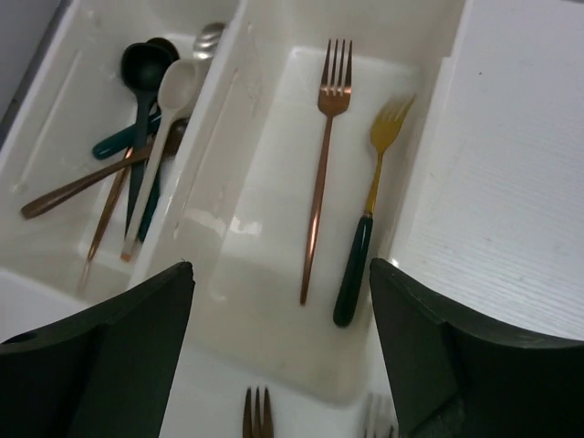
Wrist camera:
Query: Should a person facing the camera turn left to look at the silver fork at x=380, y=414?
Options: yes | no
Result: yes
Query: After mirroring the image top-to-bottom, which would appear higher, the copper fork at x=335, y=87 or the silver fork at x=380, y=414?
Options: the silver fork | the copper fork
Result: the silver fork
